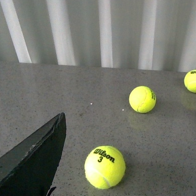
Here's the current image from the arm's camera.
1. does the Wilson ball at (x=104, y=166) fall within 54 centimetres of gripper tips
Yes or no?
yes
